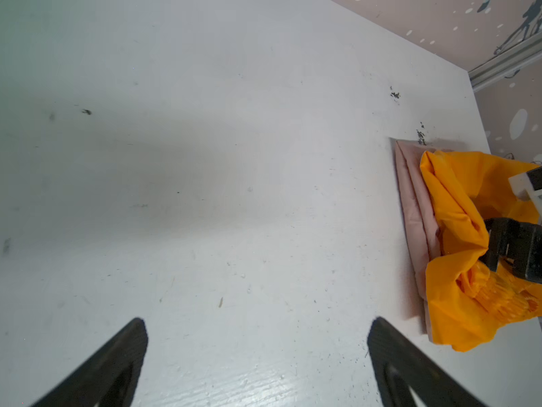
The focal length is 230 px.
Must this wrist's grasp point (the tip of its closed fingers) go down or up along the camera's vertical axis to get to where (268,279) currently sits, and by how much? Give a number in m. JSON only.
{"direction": "down", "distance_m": 0.023}

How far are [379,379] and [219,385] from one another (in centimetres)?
15.7

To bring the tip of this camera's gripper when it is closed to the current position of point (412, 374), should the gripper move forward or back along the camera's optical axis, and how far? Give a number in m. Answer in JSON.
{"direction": "back", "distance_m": 0.021}

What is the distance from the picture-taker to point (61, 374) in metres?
0.15

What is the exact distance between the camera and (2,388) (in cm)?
13.3

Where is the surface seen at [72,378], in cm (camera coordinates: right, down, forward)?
(-5.6, 4.6, 6.2)

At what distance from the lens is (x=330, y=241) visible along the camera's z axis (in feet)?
0.93

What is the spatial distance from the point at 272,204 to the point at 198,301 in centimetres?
11.7

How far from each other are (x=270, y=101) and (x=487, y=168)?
1.202ft

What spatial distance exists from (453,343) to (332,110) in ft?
1.02

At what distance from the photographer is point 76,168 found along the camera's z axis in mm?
171

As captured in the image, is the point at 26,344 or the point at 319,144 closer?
the point at 26,344

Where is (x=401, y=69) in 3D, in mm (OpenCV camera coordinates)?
(248, -239, 449)

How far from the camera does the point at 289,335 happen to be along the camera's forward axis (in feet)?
0.77

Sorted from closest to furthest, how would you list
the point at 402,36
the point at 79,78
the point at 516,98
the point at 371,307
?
the point at 79,78 < the point at 371,307 < the point at 402,36 < the point at 516,98

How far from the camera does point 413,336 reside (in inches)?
12.68

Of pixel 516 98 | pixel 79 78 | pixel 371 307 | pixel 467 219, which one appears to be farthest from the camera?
pixel 516 98

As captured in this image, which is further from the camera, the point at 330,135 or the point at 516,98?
the point at 516,98

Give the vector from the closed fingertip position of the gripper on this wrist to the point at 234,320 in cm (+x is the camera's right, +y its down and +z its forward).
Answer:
(-2.7, 5.1, 11.5)

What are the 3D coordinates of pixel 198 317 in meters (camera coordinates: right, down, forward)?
(-0.063, 0.092, 0.196)

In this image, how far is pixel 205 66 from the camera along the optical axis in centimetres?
24.5

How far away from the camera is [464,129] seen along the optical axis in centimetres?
52.9

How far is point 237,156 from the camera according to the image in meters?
0.24

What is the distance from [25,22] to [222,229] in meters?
0.23

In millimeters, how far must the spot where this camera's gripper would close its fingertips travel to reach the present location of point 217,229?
134

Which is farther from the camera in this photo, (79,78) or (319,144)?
(319,144)

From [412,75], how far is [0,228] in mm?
614
